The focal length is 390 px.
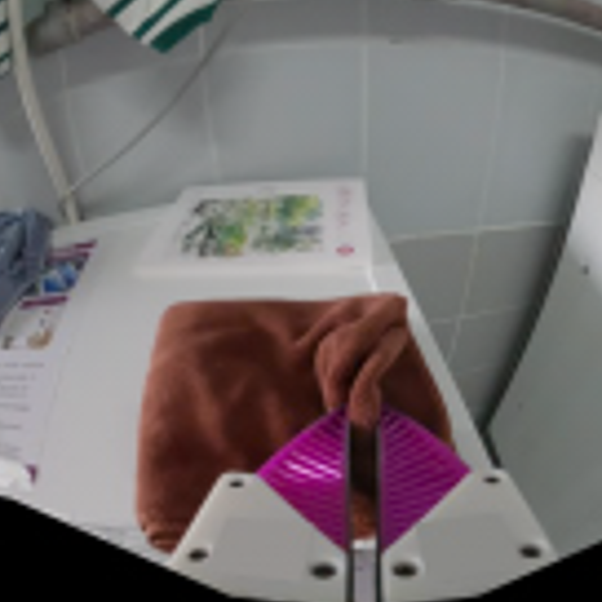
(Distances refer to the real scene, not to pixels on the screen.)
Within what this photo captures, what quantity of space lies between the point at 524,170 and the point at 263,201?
41.2cm

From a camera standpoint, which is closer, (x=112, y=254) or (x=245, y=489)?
(x=245, y=489)

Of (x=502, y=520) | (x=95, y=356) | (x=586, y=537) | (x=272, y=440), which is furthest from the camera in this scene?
(x=586, y=537)

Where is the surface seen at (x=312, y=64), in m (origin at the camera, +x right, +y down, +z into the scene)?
(0.005, -0.282, 0.404)

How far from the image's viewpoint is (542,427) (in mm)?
604

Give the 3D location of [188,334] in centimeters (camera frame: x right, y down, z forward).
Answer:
(-7.2, 2.2, 23.8)

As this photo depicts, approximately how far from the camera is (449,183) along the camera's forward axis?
523mm

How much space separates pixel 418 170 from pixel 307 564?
20.67 inches

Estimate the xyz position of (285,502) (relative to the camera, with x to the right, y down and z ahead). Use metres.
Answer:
(-0.006, 0.055, 0.095)

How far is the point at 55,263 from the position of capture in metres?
0.410

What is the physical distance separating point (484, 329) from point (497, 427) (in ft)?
0.869

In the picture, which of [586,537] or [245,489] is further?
[586,537]

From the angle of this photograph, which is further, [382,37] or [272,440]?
[382,37]

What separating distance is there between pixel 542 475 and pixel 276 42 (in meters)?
0.846

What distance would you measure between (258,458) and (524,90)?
56.2 cm

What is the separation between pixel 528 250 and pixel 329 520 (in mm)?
686

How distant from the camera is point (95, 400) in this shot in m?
0.262

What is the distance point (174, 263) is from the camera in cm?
36.9

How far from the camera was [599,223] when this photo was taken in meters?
0.411

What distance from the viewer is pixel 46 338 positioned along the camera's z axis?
0.315 metres

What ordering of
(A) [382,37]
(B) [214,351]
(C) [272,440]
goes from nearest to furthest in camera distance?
(C) [272,440] → (B) [214,351] → (A) [382,37]

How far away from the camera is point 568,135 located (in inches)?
18.56

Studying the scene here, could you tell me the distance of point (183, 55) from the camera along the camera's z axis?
15.02 inches
